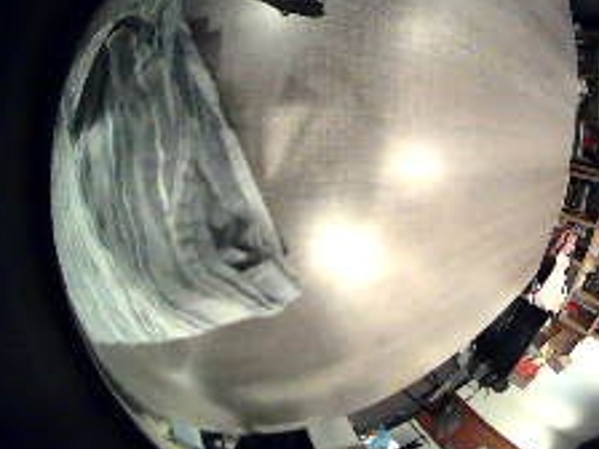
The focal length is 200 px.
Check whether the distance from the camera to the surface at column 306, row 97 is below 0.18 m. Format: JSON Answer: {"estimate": true}
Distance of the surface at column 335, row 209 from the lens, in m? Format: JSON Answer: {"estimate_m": 0.131}
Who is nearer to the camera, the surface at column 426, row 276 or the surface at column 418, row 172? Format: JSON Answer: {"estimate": "surface at column 418, row 172"}
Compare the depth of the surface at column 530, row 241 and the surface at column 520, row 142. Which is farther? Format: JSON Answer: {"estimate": "surface at column 530, row 241"}
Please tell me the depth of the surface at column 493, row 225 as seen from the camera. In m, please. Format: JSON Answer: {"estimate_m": 0.152}
